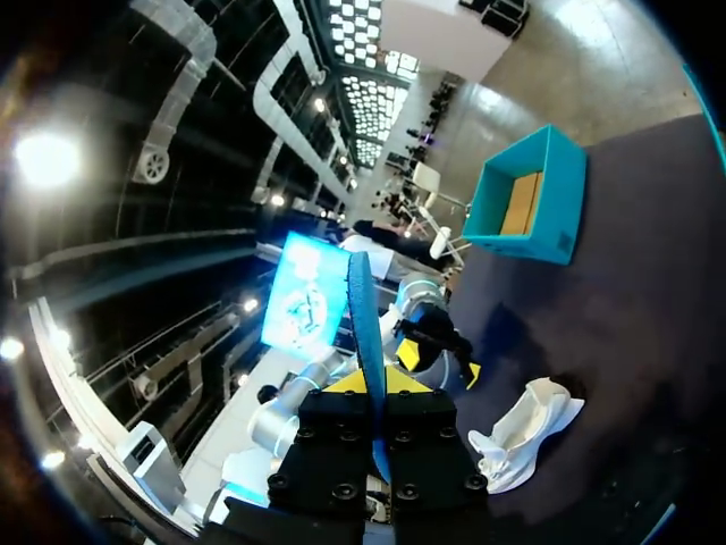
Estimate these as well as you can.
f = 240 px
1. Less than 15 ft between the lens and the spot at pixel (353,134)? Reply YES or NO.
NO
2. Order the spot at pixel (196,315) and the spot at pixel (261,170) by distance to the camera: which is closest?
the spot at pixel (196,315)
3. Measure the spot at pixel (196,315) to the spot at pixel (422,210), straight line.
15.6 ft
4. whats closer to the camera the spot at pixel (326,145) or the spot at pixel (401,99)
the spot at pixel (401,99)
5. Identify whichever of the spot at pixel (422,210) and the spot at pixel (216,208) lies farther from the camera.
the spot at pixel (216,208)
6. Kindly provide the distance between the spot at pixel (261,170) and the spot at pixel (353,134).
11.0 ft
